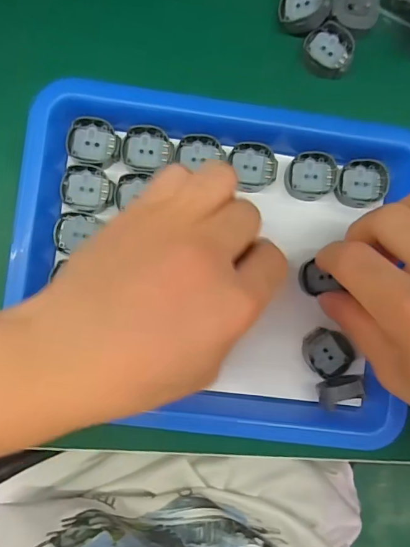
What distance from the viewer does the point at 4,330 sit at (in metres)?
0.17

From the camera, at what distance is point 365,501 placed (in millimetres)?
1007

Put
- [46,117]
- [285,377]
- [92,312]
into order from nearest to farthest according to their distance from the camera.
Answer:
1. [92,312]
2. [46,117]
3. [285,377]

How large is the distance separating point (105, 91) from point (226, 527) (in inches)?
11.00

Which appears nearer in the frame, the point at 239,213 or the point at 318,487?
the point at 239,213

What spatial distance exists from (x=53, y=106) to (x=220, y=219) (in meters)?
0.11

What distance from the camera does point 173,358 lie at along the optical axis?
0.17m

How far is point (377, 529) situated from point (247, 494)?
0.88 metres

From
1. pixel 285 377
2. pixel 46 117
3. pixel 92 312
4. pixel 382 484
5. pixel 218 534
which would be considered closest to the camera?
pixel 92 312

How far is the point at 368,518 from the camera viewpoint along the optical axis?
1.01m

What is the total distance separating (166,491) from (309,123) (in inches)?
10.55

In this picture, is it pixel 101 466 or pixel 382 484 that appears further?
pixel 382 484

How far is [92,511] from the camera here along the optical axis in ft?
0.93

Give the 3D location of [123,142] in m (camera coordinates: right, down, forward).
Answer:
(-0.045, -0.072, 0.244)

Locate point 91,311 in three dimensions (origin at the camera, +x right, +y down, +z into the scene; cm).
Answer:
(-4.2, 1.4, 16.2)

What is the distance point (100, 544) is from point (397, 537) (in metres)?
0.97

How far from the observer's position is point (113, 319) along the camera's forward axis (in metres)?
0.16

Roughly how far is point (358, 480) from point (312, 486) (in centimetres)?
80.1

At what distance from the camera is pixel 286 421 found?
25.3cm

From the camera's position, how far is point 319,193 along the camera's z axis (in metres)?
0.25

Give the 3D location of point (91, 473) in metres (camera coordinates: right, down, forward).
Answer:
(-0.085, 0.151, 0.330)

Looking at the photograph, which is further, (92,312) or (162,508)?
(162,508)

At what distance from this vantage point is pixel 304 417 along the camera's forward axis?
0.821 feet
